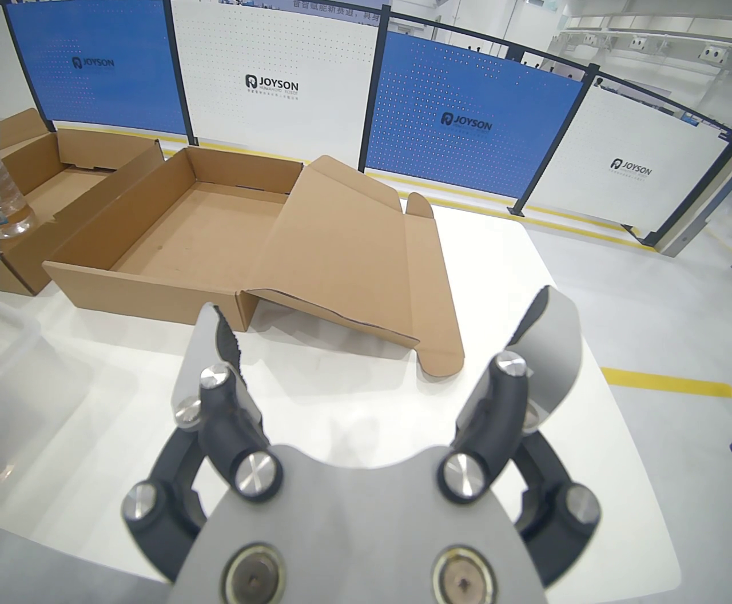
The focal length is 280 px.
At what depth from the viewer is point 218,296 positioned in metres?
0.275

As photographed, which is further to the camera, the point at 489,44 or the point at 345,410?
the point at 489,44

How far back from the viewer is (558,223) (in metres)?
2.321

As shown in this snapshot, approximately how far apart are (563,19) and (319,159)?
3302 millimetres

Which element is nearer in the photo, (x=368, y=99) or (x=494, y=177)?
(x=368, y=99)

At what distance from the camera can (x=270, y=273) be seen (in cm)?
29.5

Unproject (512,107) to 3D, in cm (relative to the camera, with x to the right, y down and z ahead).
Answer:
(106.0, -132.2, 191.5)

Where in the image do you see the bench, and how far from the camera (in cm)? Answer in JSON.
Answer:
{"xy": [344, 413], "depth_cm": 27.2}

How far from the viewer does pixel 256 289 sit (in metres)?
0.270

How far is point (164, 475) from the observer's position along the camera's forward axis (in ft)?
0.227

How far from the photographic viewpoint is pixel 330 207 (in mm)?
426

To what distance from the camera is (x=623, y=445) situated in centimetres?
28.8

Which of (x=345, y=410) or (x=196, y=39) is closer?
(x=345, y=410)

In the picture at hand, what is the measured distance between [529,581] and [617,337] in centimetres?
197.8

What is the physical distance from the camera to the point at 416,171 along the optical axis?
7.647 feet

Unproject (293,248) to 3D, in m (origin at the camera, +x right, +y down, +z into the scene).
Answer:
(-0.089, -0.052, 0.336)

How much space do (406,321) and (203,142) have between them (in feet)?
9.220

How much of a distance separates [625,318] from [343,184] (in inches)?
77.56
